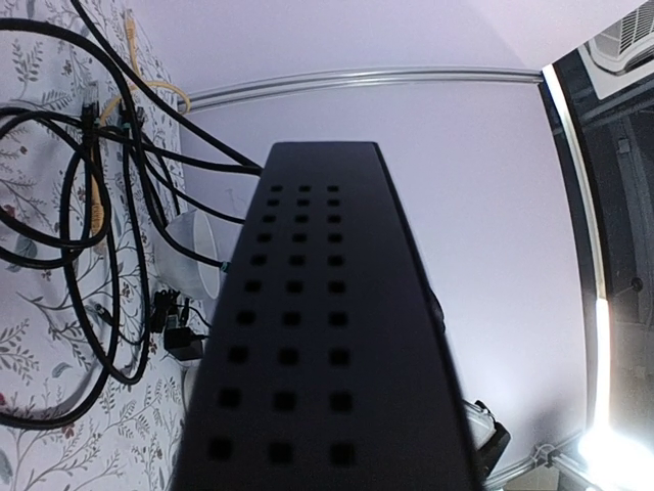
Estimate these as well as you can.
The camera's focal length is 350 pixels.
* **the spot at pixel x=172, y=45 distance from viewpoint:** 487 millimeters
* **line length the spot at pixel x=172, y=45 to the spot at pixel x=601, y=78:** 2148 millimeters
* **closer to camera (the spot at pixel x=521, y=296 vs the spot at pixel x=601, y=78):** the spot at pixel x=521, y=296
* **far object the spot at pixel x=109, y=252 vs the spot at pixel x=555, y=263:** the spot at pixel x=555, y=263
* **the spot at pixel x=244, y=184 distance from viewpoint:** 683 millimeters
